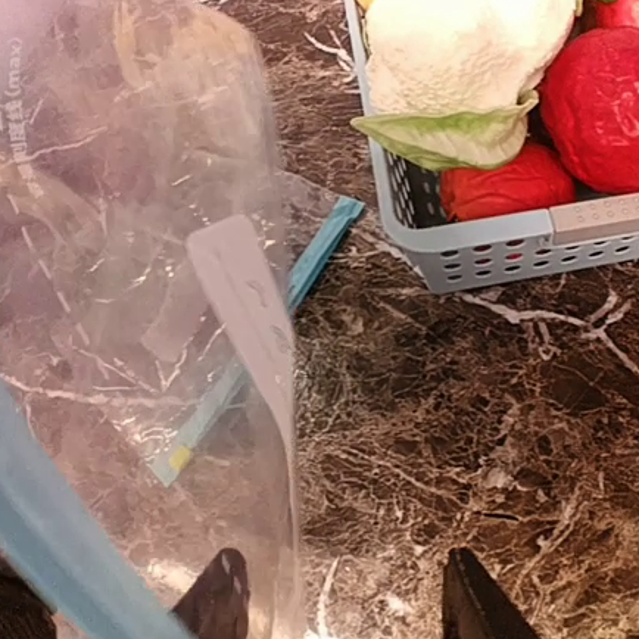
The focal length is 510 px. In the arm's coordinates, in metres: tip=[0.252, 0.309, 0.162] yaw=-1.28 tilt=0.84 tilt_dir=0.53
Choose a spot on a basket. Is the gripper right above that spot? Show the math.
Basket: pixel (630, 227)
Going straight down, the gripper lands at: (427, 529)
Error right in the image ≈ 0.097 m
Error up in the image ≈ 0.110 m
Image right, in the arm's axes = (cos(yaw), sin(yaw)) = (cos(-1.28), sin(-1.28)) = (0.287, -0.958)
Image up, in the arm's axes = (-sin(yaw), cos(yaw)) = (0.958, 0.287)
Move = error right * image right + error up * image up = 0.097 * (0.287, -0.958) + 0.110 * (0.958, 0.287) = (0.133, -0.061) m
Goal = tip + move = (0.252, 0.309) + (0.133, -0.061) = (0.385, 0.248) m
Distance to move = sqrt(0.133^2 + (-0.061)^2) = 0.146 m
Lined up (within 0.02 m)? 0.146 >= 0.02, so no
